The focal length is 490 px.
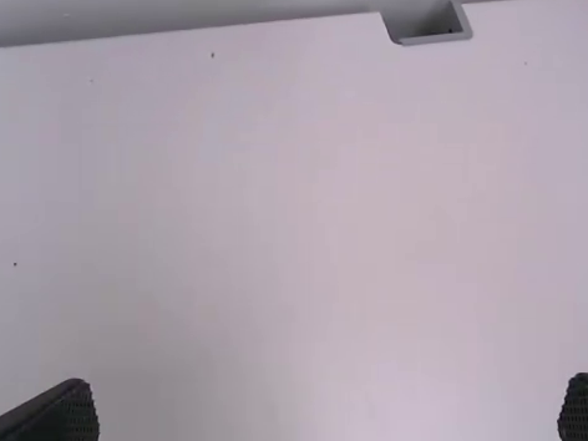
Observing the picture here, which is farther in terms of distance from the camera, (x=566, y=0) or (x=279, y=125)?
(x=566, y=0)

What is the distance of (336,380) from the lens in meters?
0.260

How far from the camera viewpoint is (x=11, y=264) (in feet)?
0.849

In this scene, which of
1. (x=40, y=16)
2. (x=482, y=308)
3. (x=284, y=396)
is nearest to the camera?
(x=284, y=396)

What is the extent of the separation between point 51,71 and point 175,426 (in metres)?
0.216

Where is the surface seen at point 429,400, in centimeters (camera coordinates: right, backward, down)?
(7.5, -26.3, 10.0)

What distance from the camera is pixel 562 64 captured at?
1.179ft

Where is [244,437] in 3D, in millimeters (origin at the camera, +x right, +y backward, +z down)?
(-25, -245, 110)

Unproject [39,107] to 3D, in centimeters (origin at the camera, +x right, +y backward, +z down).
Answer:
(-14.6, -29.0, -6.5)

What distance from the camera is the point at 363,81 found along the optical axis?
32.8cm

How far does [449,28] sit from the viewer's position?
36.7 cm

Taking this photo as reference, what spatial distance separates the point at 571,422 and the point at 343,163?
23.0 cm

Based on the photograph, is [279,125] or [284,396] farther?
[279,125]

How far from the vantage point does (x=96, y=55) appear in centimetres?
30.6

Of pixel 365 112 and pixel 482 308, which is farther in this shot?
pixel 365 112

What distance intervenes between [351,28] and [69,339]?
265 millimetres

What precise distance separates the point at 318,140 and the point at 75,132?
0.142m

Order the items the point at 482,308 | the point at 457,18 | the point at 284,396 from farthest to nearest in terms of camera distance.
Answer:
the point at 457,18 > the point at 482,308 > the point at 284,396

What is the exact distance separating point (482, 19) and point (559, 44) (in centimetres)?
6.6

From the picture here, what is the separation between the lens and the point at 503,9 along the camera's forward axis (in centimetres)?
37.1

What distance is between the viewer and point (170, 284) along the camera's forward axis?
10.47 inches

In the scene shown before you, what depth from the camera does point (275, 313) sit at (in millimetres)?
268

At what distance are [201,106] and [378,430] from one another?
0.214 metres
